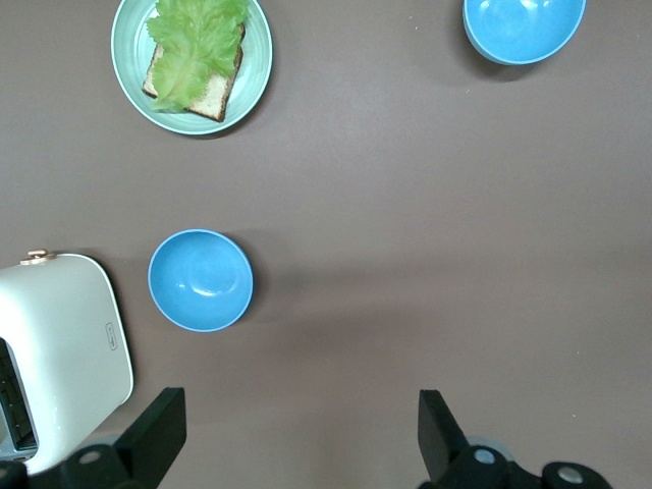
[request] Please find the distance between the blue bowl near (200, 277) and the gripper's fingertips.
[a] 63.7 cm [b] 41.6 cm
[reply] [b]
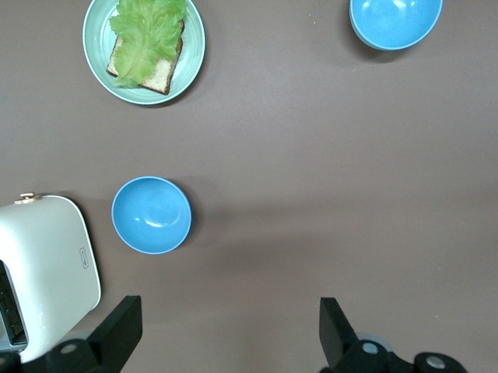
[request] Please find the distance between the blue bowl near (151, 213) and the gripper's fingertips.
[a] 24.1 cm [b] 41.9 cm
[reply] [b]
